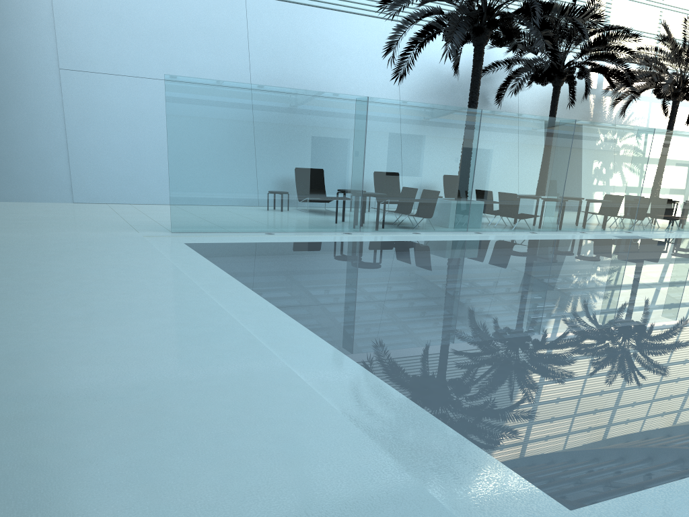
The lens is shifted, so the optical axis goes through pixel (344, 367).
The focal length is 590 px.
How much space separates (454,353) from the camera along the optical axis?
4.96m

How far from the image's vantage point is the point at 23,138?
48.0ft

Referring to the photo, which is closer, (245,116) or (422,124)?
(245,116)

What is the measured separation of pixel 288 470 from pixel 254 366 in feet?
4.99

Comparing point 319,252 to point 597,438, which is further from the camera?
point 319,252

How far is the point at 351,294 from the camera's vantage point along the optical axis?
6.92 meters

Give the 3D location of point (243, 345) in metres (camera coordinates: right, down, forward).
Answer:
(-0.81, -0.18, 4.71)

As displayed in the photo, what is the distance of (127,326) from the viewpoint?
199 inches

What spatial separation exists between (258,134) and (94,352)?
7.84 m

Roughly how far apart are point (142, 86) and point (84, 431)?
602 inches

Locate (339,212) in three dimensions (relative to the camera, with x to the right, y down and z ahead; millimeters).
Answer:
(-105, -3222, 12174)

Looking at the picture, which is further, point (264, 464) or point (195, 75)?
point (195, 75)

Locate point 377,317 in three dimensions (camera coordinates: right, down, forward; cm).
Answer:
(33, -51, 597)

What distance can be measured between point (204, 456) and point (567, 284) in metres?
6.78

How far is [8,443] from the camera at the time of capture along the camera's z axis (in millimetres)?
2984

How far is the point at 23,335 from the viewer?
4.65 m

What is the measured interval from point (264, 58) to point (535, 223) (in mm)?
9189

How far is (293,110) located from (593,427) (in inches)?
371

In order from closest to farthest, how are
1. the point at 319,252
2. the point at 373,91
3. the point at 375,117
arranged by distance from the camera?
the point at 319,252
the point at 375,117
the point at 373,91

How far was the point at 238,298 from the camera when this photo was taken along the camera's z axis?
6.35m

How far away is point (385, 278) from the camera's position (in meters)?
7.99

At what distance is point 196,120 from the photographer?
10.4 m

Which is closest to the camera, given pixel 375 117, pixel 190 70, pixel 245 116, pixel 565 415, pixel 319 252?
pixel 565 415
